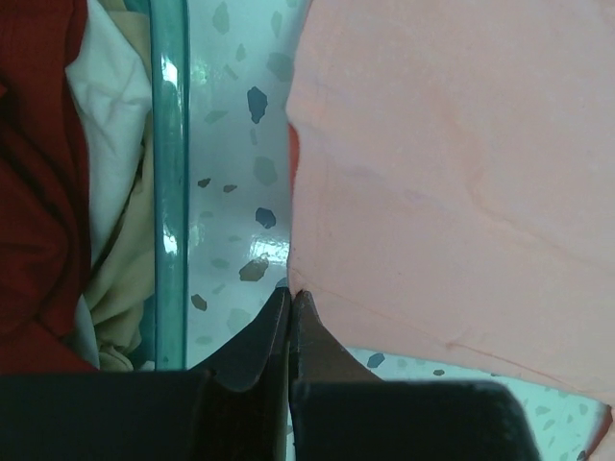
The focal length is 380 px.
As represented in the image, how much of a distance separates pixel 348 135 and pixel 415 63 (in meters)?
0.07

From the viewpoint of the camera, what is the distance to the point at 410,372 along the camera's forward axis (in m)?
0.31

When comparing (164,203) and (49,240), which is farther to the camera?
(164,203)

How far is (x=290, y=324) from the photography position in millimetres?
109

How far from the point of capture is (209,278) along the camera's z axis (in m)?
0.26

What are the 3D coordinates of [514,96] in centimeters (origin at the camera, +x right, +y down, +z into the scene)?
(14.5, -9.9, 26.7)

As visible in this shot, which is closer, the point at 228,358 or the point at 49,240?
the point at 228,358

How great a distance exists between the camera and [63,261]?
163 millimetres

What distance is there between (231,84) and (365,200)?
0.374ft

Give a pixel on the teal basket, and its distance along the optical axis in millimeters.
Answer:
[170, 192], 190 millimeters

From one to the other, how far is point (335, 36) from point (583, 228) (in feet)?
0.83

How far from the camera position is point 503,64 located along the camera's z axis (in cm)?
26.0

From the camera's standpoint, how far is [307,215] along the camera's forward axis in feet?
0.82

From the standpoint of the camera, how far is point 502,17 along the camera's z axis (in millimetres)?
252

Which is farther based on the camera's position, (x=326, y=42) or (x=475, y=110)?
(x=475, y=110)

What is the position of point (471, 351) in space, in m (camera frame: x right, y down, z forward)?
(0.133, 0.100, 0.314)

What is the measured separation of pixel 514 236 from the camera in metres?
0.29

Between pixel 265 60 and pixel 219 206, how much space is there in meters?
0.10
